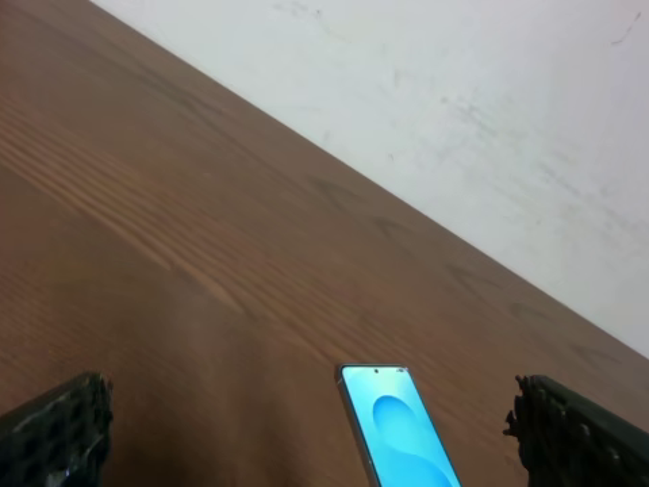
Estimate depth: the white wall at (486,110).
21.9 inches
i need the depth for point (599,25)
19.4 inches
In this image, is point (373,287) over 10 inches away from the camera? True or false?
true
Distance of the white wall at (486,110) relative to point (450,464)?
16.6 inches
